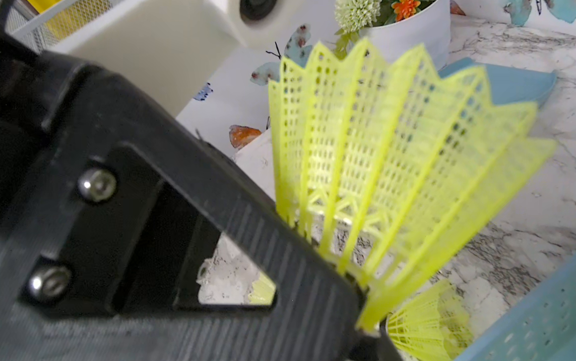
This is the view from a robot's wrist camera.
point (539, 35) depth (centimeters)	45.3
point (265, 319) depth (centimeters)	6.5
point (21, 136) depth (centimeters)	7.1
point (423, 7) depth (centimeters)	42.9
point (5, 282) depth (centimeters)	6.9
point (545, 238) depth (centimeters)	29.0
